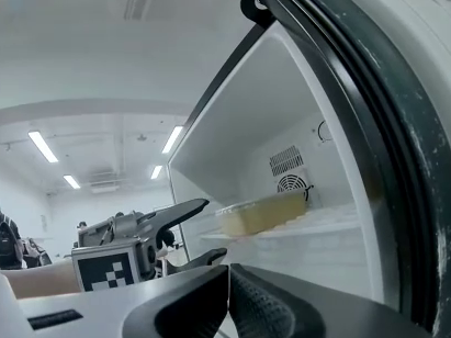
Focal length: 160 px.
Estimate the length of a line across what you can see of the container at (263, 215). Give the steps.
Actual size: about 15.4 cm
Opposite edges: (221, 226), (306, 203)
Size in pixels = sqrt((306 - 221)^2 + (226 - 203)^2) = 88 px
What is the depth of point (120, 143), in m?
3.097
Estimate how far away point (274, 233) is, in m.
0.206
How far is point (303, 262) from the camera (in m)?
0.352
